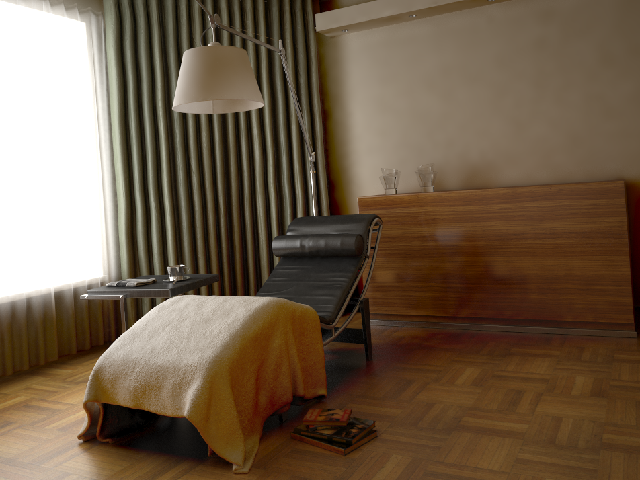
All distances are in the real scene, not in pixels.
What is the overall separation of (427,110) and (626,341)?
1.99 m

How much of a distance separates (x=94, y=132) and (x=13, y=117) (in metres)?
0.60

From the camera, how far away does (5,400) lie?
3.17 metres

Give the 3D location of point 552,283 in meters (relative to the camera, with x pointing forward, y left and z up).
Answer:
(3.58, -1.39, -0.26)

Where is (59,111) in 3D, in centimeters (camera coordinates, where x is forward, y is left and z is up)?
(377, 167, 82)

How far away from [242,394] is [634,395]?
165cm

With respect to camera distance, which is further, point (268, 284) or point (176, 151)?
point (176, 151)

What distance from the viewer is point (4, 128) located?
11.3 ft

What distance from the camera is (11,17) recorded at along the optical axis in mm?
3483

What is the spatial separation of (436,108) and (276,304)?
2.30 metres

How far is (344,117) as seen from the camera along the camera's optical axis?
460cm

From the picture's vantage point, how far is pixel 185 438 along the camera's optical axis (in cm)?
250

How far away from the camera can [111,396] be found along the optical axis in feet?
7.90

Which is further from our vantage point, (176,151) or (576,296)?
(176,151)

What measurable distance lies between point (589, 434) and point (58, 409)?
2371 mm

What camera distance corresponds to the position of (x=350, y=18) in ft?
13.9

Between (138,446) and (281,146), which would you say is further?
(281,146)

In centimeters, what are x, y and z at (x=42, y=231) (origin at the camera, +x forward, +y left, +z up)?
(366, 169, 5)

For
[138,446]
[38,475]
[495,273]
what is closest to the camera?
[38,475]

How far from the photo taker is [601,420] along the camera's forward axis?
236cm

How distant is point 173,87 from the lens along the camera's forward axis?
163 inches

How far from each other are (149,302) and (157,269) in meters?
0.23

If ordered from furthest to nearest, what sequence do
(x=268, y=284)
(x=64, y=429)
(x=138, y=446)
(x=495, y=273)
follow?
(x=495, y=273), (x=268, y=284), (x=64, y=429), (x=138, y=446)
